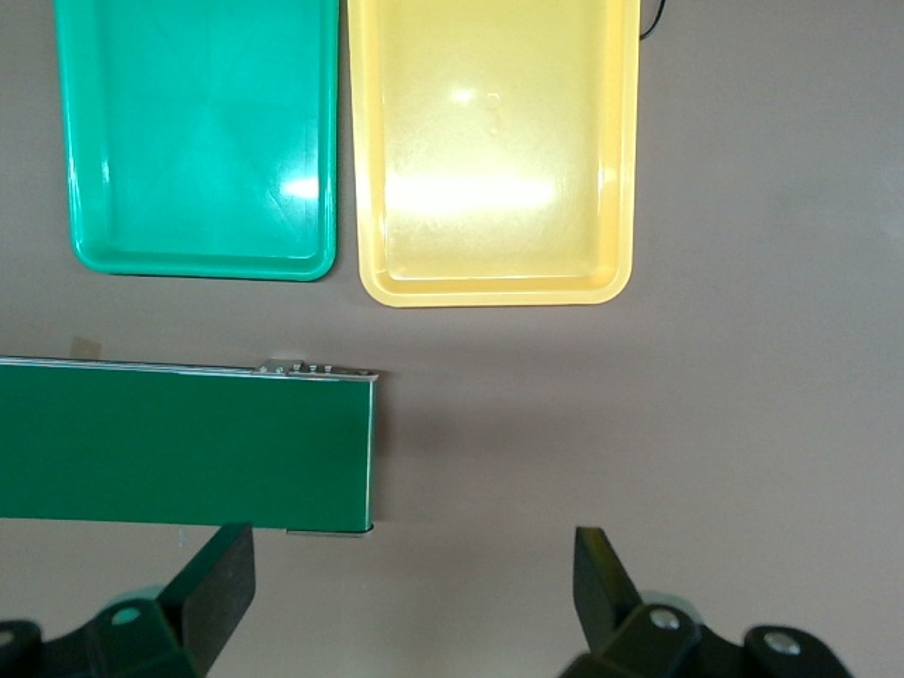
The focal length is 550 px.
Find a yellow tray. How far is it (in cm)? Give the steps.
Position in the image: (492, 149)
Edge pixels: (355, 153), (634, 153)
Size in the image = 634 − 355 = 279 px
Actual size ≈ 26.4 cm
Distance from the camera = focal length × actual size ÷ size in the image = 550 × 26.4 ÷ 279 = 52.0 cm
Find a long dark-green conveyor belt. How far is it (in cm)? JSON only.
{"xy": [184, 445], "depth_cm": 50.7}
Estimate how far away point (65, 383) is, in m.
0.495
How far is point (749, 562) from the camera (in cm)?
61.4
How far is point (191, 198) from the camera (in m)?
0.540
